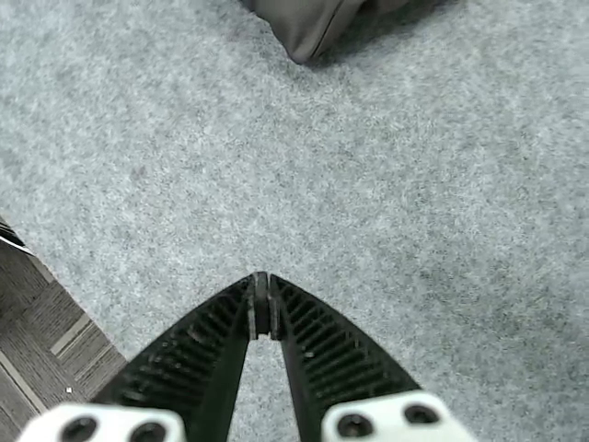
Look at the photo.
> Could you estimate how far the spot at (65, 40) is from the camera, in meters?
Around 0.24 meters
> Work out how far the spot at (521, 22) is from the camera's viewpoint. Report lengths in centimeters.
Around 19 centimeters
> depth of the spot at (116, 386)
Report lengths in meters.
Around 0.09 meters
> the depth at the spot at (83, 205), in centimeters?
Around 25 centimeters
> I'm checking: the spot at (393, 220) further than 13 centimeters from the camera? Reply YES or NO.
YES
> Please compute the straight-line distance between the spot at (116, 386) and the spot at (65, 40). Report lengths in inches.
Around 9 inches
